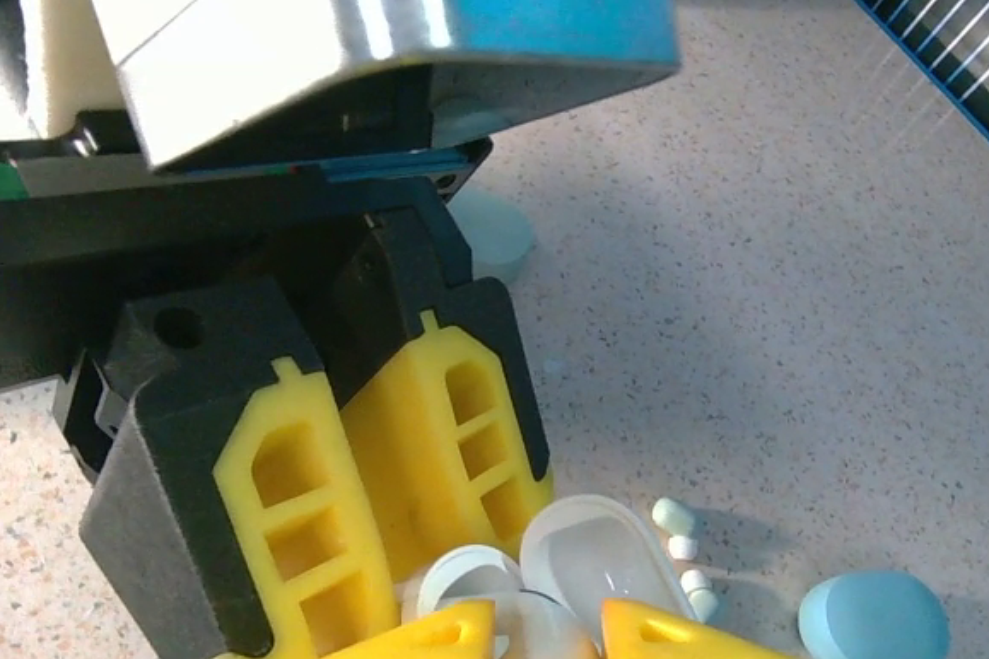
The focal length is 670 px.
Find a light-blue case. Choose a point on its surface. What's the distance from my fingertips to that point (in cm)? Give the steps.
Where the fingertips would meet: pixel (548, 634), depth ≈ 9.3 cm
Light-blue case: pixel (873, 622), depth ≈ 26.5 cm
Ahead = object depth − fingertip depth = 26.5 − 9.3 = 17.2 cm
Right of the fingertips ≈ 13.2 cm
Down from the fingertips ≈ 6.0 cm
Distance = √(ahead² + right² + down²) = √(17.2² + 13.2² + 6.0²) = 22.5 cm
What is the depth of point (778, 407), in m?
0.333
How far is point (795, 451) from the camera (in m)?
0.324
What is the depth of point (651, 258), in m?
0.357
